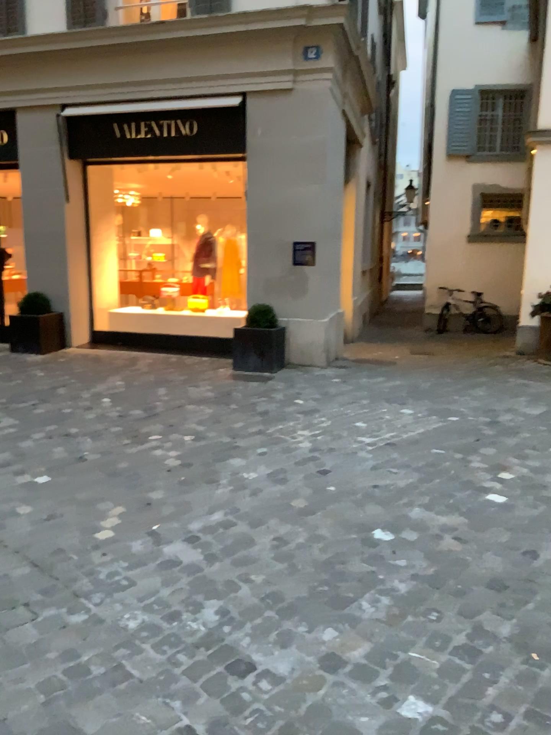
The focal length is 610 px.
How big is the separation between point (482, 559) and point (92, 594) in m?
1.65

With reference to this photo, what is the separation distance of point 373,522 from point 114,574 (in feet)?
4.14

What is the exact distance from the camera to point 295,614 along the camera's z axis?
2.28 meters

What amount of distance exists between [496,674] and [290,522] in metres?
1.28

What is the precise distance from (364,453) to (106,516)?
1.77 m

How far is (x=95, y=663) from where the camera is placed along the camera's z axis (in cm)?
201

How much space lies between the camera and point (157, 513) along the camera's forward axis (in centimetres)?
314

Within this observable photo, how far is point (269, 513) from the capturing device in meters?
3.16

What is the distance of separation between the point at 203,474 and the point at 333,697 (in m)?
1.97

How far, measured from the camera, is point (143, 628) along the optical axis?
7.20 ft

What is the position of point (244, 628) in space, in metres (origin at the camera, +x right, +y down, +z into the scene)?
(-0.11, 0.96, 2.19)

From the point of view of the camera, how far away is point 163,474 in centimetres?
371

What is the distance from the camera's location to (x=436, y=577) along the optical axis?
2535 mm

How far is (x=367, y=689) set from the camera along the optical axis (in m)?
1.90

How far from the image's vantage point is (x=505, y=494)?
11.2 feet

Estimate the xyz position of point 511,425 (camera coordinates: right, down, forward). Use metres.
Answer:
(1.88, 0.52, 4.86)

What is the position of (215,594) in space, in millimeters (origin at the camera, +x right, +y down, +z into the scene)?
(-233, 924, 2414)
